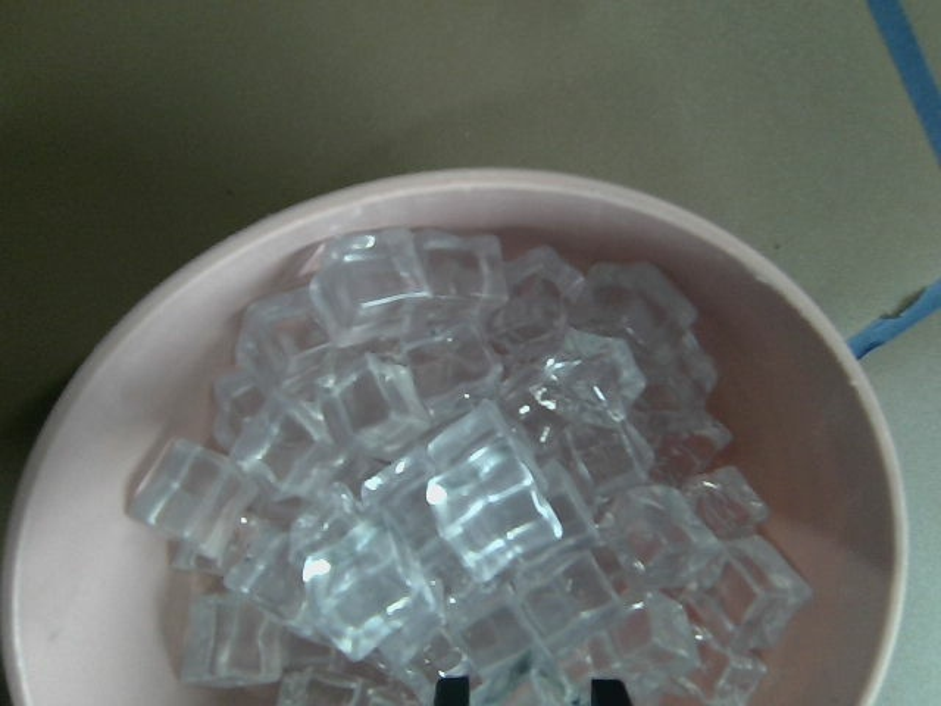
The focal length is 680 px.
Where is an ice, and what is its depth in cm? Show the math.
Pixel: (233, 640)
Edge pixels: (185, 640), (280, 640)
Size in pixels = 280 − 185 = 95 px
Physical size ≈ 2.6 cm
Depth = focal length × physical size / size in pixels = 680 × 2.6 / 95 = 18.6 cm
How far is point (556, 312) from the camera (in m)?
0.187
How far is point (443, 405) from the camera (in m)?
0.185
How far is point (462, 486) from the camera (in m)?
0.162
